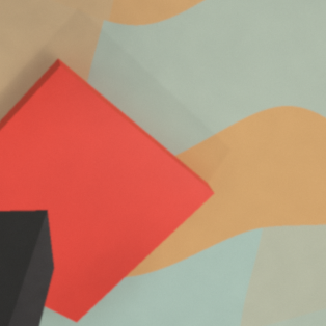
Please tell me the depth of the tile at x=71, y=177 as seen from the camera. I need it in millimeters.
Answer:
roughly 155 mm
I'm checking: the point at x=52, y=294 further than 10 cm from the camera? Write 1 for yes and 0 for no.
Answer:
1
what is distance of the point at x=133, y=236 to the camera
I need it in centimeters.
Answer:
roughly 17.4 cm
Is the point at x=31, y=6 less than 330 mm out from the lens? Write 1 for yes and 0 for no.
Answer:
1
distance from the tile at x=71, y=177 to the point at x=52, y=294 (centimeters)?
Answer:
roughly 5.0 cm
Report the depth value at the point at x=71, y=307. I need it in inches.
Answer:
roughly 7.2 in
